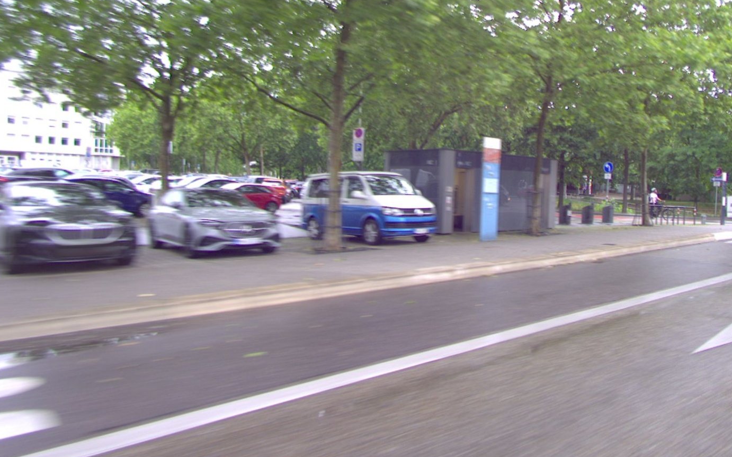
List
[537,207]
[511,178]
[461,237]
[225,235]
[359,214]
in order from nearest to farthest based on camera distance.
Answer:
[225,235]
[359,214]
[461,237]
[537,207]
[511,178]

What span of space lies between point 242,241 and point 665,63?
10665 millimetres

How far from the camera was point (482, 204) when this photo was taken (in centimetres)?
1429

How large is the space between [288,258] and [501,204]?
9.67 m

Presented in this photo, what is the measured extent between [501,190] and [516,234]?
2.24 metres

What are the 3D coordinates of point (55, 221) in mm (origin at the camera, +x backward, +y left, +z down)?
(-8700, 4826, -132)

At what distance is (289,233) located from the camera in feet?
58.8

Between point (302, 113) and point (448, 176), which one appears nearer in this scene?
point (448, 176)

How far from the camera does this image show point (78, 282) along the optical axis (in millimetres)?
7982

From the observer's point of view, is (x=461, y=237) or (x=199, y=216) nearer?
(x=199, y=216)

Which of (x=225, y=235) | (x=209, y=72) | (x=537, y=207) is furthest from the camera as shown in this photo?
(x=209, y=72)

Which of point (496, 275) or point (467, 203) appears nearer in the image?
point (496, 275)

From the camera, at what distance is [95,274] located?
8.61 meters

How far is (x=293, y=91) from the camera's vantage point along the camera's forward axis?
74.9 ft

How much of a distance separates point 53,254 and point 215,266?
2415 mm

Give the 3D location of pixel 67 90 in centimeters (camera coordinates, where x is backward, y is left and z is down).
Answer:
(-1836, 998, -450)

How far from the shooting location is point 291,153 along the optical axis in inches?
2468

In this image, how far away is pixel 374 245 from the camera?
13.0 metres

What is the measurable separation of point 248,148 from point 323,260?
63071 millimetres

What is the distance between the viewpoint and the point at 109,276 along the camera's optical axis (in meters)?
8.48

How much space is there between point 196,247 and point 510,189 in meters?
11.3

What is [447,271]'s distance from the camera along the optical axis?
925cm

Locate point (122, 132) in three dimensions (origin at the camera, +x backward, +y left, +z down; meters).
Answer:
(-68.47, 30.38, -11.78)
